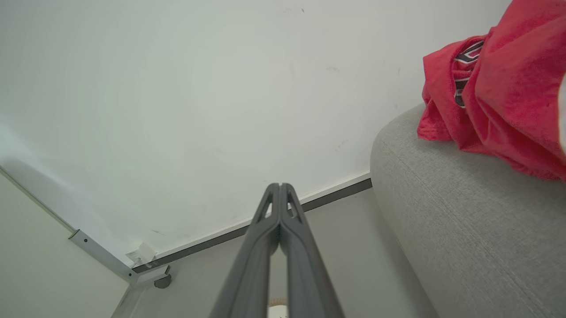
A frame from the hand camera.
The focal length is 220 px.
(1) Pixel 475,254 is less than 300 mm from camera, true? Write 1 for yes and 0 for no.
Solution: 1
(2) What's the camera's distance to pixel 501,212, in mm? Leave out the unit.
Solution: 195
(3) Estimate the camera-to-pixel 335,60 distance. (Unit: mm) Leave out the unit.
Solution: 567
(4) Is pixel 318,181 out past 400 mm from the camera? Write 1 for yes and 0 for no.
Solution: 1
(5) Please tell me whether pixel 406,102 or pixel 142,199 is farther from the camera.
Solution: pixel 142,199
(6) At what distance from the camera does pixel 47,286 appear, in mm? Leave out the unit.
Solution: 622
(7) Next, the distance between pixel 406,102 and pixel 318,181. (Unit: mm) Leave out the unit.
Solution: 362
